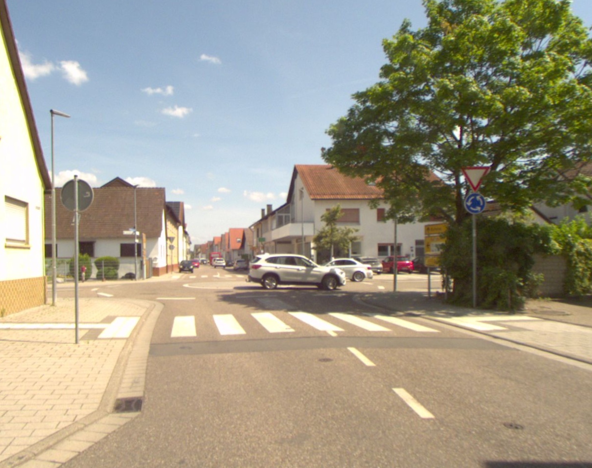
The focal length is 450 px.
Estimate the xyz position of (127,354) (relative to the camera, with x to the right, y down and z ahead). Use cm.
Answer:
(-303, 213, 744)

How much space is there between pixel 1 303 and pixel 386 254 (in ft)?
117

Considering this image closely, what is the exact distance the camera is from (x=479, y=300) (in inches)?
554

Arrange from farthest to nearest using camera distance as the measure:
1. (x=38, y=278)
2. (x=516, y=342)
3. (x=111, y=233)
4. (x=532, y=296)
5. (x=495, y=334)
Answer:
(x=111, y=233)
(x=532, y=296)
(x=38, y=278)
(x=495, y=334)
(x=516, y=342)

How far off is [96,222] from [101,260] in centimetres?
884

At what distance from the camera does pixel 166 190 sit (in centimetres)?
4085

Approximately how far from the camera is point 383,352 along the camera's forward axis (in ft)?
26.0

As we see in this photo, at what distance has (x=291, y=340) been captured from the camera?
8.78 metres

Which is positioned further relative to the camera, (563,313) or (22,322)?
(563,313)

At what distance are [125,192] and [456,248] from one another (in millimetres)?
32866

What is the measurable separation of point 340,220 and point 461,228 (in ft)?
83.2

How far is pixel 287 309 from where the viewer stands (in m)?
13.3

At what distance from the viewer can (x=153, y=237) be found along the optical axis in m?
36.6

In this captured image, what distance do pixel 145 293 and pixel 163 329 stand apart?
1022 cm

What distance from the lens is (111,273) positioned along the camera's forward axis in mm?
28508

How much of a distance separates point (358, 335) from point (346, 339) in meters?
0.71

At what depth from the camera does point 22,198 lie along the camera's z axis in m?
11.9

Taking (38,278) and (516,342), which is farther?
(38,278)

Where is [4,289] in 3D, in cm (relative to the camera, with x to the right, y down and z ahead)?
(-755, 142, 1040)

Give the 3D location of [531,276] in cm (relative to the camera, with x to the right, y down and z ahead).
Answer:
(697, 137, 1517)

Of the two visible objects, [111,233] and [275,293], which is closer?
[275,293]

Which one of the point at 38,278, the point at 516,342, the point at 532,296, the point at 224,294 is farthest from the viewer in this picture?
the point at 224,294

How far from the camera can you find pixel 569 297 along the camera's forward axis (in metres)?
15.6
